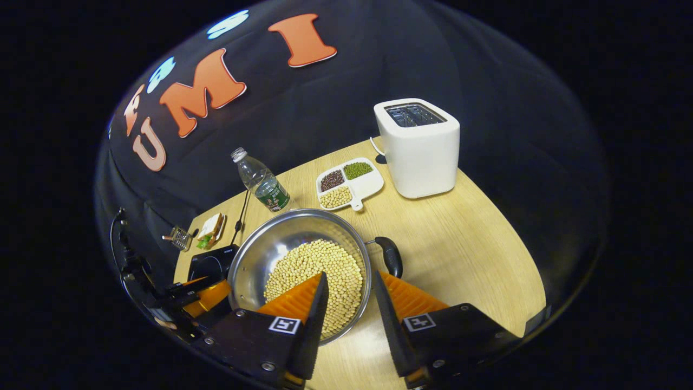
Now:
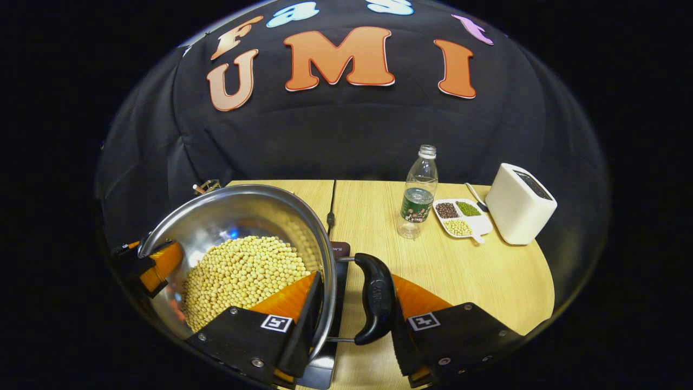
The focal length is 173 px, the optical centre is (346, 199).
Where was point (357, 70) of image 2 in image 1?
[214, 96]
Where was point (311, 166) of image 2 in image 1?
[234, 182]
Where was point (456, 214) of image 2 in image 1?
[340, 181]
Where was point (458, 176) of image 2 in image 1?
[363, 133]
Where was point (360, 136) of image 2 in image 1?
[250, 143]
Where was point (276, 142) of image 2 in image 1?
[202, 176]
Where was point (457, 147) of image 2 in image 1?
[344, 107]
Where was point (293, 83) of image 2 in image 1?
[182, 130]
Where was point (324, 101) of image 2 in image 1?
[210, 131]
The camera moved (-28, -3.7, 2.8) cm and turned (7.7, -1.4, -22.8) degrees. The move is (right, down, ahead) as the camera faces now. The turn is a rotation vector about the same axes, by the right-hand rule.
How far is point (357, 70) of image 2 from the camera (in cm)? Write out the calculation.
Same point in image 1: (214, 96)
Lens distortion: too large to triangulate
Depth ≈ 37.6 cm
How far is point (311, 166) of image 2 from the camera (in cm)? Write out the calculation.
Same point in image 1: (234, 182)
Lens distortion: too large to triangulate
Depth ≈ 62.5 cm
